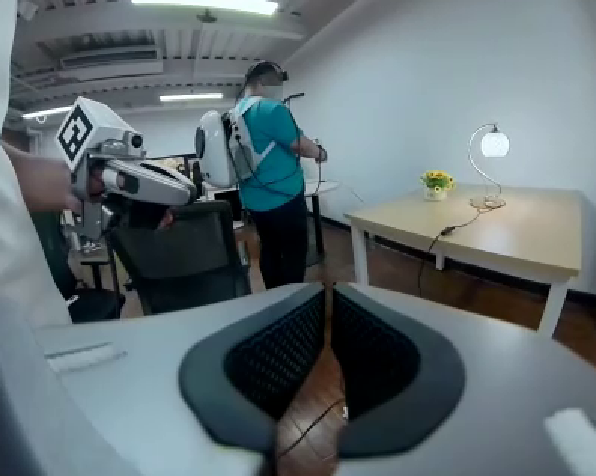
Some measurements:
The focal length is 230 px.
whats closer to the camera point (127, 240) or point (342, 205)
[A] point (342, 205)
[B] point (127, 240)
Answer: B
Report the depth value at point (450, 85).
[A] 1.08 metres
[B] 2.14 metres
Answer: A
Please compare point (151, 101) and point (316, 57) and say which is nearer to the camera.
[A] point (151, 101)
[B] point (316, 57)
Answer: B
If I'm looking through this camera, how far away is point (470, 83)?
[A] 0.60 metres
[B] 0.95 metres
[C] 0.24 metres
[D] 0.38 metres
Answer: B
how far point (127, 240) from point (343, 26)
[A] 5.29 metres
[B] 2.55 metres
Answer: B
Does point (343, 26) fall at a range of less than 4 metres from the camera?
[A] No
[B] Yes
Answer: B
